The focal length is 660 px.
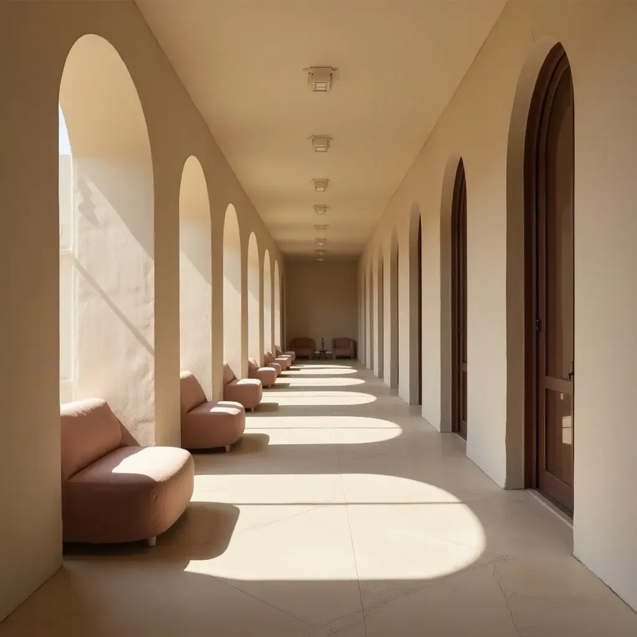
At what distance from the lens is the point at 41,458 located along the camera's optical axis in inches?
133

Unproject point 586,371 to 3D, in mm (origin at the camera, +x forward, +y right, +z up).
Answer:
(3627, 1477, -293)

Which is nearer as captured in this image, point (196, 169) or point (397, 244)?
point (196, 169)

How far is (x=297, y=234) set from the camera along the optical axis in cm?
1845

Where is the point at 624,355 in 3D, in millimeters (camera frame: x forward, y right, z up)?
(3168, 1472, -178)

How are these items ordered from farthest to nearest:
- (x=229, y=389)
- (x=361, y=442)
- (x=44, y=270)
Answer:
(x=229, y=389)
(x=361, y=442)
(x=44, y=270)

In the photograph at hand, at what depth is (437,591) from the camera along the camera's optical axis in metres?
3.29

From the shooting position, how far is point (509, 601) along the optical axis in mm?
3158

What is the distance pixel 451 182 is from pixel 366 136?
149cm

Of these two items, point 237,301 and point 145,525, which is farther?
point 237,301

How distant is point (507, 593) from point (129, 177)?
13.9 feet

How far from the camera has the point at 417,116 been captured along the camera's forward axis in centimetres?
785

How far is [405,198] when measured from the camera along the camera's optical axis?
36.1 feet

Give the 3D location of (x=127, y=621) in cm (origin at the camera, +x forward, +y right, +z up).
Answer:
(298, -86, -137)

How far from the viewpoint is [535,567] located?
3.59 meters

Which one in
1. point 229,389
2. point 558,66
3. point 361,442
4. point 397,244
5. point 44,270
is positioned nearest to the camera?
point 44,270

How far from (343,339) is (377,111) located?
18513 millimetres

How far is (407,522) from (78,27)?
3.75 meters

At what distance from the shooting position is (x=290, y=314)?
2623 centimetres

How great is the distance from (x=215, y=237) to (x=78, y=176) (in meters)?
3.26

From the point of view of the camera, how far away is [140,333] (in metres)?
5.50

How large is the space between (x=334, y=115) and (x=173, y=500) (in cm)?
521

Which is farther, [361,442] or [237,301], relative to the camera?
[237,301]
